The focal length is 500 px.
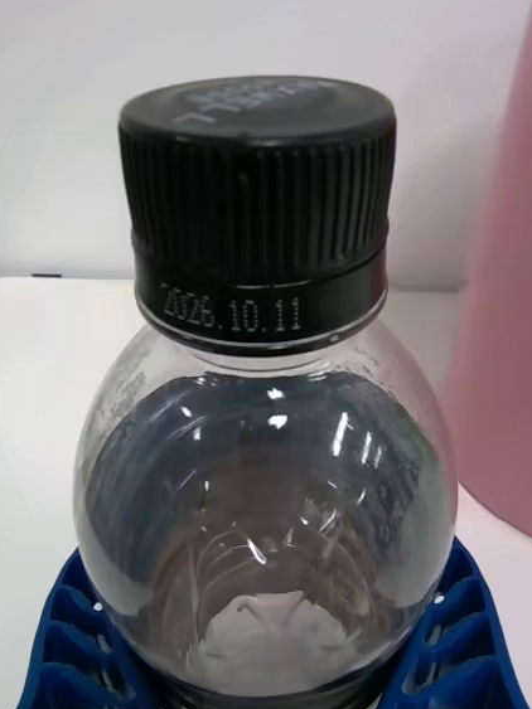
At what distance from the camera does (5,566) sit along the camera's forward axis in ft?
0.73

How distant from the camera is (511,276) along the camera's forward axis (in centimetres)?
19.2

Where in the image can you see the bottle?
(270, 461)

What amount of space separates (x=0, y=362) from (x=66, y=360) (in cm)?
4.5

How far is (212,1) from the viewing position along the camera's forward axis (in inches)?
12.13

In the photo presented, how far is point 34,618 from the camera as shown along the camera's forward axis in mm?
204

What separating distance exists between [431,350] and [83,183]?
29.2 centimetres

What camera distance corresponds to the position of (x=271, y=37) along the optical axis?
31.5cm

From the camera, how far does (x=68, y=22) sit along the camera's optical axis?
0.32m

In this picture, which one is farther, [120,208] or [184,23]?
[120,208]

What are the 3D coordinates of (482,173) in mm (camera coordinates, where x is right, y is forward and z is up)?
(155, 351, 130)

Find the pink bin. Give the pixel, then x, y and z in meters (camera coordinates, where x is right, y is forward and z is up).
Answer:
(528,271), at (0.098, 0.182, 0.031)

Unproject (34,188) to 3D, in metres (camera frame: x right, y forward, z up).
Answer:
(-0.181, 0.392, 0.131)

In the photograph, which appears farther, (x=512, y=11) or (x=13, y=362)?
(x=13, y=362)

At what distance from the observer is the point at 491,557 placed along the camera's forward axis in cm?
22.7

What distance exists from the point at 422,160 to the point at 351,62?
8.2cm

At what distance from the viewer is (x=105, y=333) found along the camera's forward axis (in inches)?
14.71

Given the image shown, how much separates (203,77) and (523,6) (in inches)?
7.89

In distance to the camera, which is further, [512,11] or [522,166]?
[512,11]
